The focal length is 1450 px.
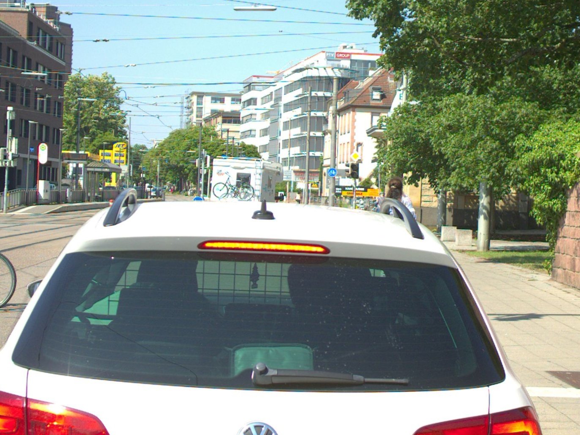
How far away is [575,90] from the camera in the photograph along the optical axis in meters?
40.3

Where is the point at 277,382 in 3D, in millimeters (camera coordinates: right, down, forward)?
(-31, 420, 3719)

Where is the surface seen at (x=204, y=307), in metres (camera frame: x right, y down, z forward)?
(-0.22, 0.23, 3.79)

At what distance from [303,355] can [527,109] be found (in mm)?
34761

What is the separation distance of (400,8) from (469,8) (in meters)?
1.38

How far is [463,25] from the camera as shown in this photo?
83.4 feet

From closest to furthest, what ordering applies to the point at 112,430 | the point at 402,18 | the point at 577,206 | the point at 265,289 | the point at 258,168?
1. the point at 112,430
2. the point at 265,289
3. the point at 577,206
4. the point at 402,18
5. the point at 258,168

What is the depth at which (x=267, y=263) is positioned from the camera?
3.91 m

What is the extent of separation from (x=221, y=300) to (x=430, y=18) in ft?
81.4

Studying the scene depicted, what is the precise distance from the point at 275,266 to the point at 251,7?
54.5 metres

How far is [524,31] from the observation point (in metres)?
29.3

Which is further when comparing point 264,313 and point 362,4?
point 362,4

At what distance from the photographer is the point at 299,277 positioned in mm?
3925

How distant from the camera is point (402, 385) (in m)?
3.63

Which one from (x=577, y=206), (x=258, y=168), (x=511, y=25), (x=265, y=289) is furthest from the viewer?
(x=258, y=168)

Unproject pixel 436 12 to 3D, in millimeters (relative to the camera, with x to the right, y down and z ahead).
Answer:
(2599, -3616, 25582)

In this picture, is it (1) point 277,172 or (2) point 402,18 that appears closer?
(2) point 402,18

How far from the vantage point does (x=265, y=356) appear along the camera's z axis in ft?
12.7

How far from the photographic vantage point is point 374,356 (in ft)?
12.2

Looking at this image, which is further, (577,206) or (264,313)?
(577,206)

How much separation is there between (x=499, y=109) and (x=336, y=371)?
35.9 metres

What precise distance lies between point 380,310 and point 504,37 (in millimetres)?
26049

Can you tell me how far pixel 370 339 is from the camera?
3.79 metres
